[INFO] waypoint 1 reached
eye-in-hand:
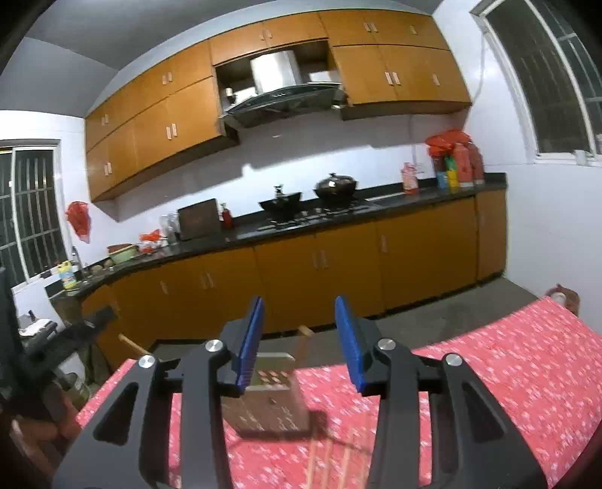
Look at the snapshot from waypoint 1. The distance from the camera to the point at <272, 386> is 0.8 ft.
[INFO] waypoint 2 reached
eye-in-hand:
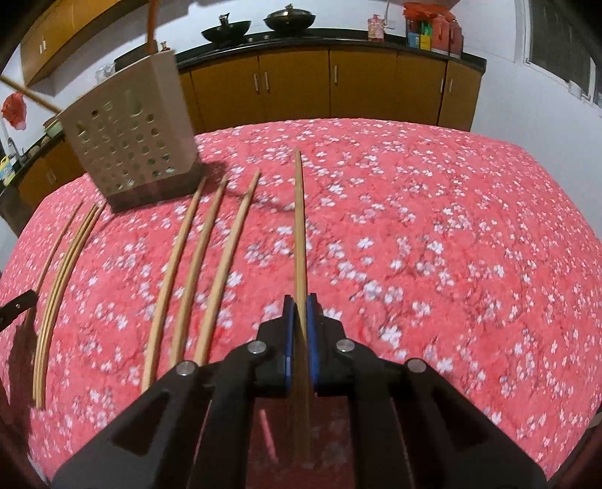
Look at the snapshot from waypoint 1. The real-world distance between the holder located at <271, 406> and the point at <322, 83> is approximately 5.4 ft.
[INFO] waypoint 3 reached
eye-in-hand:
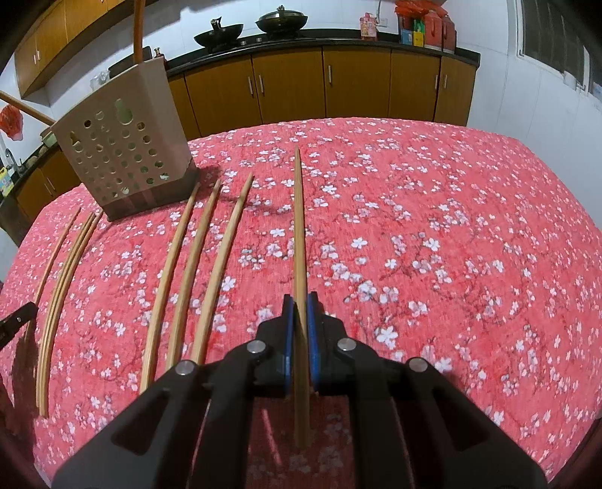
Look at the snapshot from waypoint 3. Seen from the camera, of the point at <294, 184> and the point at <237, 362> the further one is the point at <294, 184>.
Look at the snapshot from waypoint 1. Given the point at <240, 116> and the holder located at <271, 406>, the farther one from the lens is the point at <240, 116>.
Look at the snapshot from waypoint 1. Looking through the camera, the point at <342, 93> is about 4.5 ft away.
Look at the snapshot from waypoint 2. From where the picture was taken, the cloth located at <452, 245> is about 0.5 ft away.
